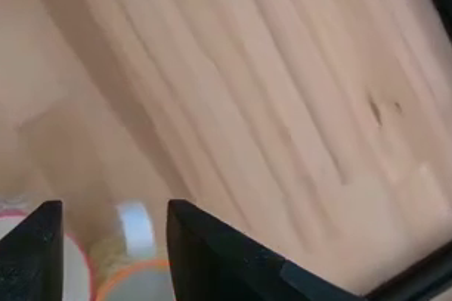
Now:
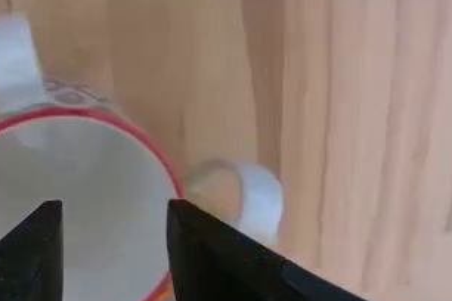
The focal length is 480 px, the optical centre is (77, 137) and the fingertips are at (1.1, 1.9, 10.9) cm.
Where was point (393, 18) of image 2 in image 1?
[209, 60]
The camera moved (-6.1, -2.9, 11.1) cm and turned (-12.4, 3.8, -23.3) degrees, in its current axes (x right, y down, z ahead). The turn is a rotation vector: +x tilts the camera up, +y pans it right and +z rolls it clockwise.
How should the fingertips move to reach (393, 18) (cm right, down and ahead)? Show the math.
Match in image 1: (209, 60)
Lens distortion: small
Corrected for the turn = (209, 60) rotated by (12.4, -3.8, 23.3) degrees = (223, 9)
Parallax in x = 223 - 393 = -170 px
Pixels from centre = 223 - 77 = 146 px
Depth = (focal length * move right - pixels from centre * move ahead) / parallax = (480 * (-6.1) - 146 * 11.1) / (-170) = (-2928 - 1620.6) / (-170) = -4548.6 / (-170) = 26.8 cm
Right of the camera ≈ 17.9 cm
Down from the camera ≈ -6.7 cm
From the fingertips = (right, down, depth) - fingertips = (17.9, -6.7, 26.8) - (1.1, 1.9, 10.9) = (16.8, -8.6, 15.9) cm
Would the fingertips close on that exact spot? no
